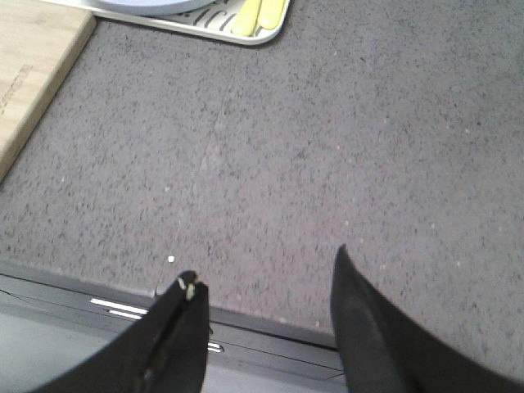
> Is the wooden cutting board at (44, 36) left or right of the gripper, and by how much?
left by 218 millimeters
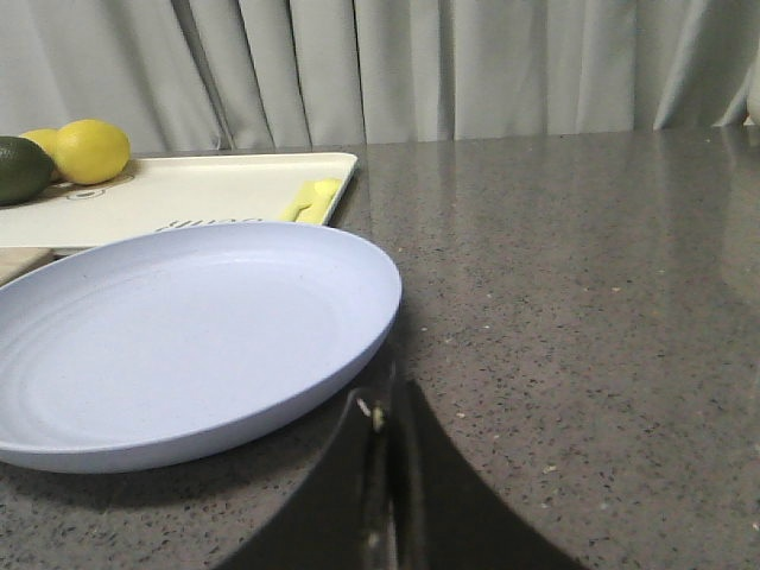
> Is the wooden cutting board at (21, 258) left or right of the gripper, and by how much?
left by 257 millimeters
